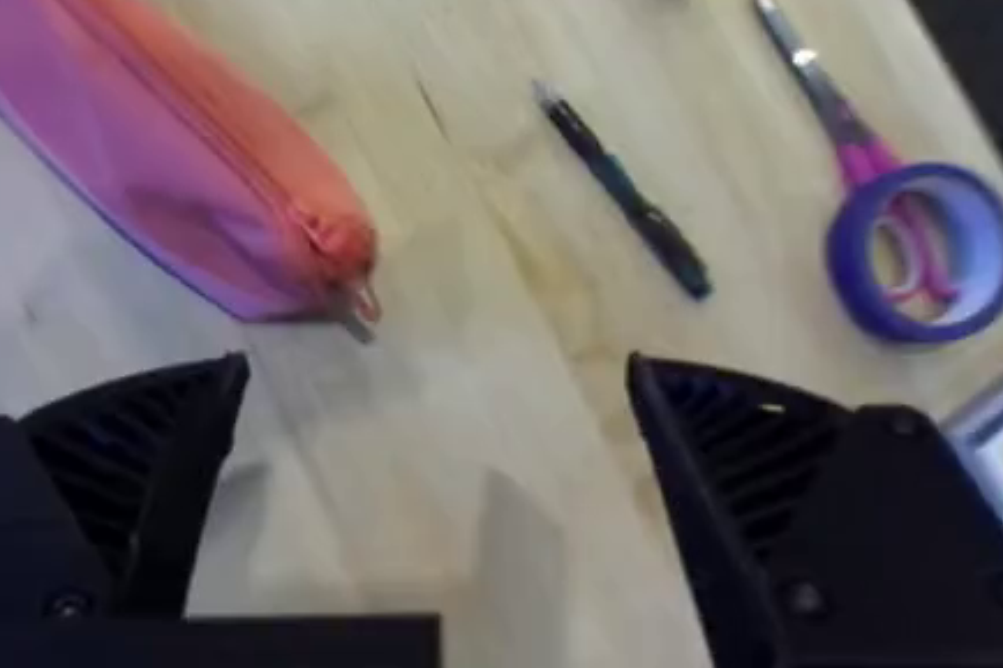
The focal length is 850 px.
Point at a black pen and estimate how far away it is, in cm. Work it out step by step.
Position in the image: (664, 239)
Edges: (535, 81), (708, 292)
Apparent size = √((708 - 535)² + (292 - 81)²) = 273 px
Actual size ≈ 14.4 cm
Depth = focal length × actual size / apparent size = 850 × 14.4 / 273 = 44.8 cm
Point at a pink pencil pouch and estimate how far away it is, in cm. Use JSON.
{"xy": [176, 149], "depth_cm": 31.3}
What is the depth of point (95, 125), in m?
0.32
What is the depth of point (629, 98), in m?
0.46
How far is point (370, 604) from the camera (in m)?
0.38
